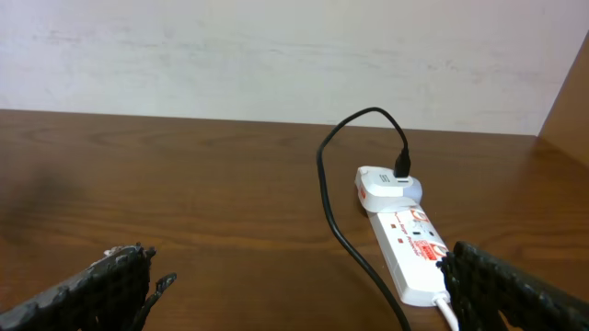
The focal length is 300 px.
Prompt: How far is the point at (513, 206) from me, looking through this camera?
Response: about 0.427 meters

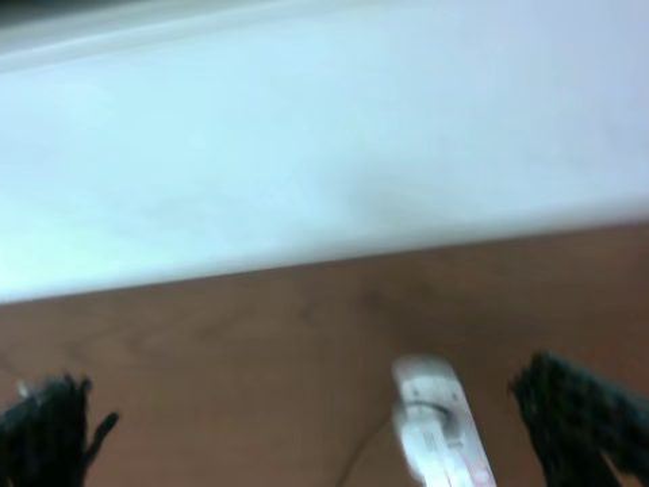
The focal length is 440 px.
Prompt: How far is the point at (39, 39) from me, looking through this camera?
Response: about 0.408 meters

